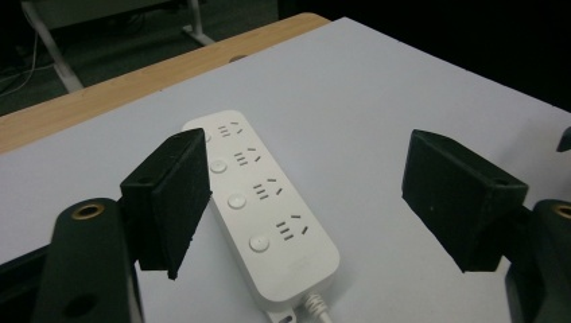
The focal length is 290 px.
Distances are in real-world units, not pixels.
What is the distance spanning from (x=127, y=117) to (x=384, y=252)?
0.323 m

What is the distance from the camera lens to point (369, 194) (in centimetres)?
29.4

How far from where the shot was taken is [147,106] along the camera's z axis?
14.40 inches

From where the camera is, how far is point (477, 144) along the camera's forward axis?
13.65 inches

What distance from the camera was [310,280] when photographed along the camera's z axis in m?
0.205

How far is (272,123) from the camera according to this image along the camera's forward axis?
1.173 ft

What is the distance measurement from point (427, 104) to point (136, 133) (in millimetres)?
372

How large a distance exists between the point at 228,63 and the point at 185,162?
382 mm

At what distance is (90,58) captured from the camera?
1742 millimetres

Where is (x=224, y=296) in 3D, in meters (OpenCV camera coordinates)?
(-0.047, 0.104, 0.225)

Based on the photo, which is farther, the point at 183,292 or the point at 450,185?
the point at 183,292

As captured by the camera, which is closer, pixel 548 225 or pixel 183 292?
pixel 548 225

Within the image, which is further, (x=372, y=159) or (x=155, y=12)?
(x=155, y=12)

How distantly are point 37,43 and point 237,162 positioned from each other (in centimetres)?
196.7

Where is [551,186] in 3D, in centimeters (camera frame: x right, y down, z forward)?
(28.3, 2.6, 30.9)

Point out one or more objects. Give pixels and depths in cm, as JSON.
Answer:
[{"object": "white power strip", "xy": [260, 209], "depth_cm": 24.1}]

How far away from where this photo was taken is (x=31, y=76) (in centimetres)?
161.8

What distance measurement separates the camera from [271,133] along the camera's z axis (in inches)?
13.60
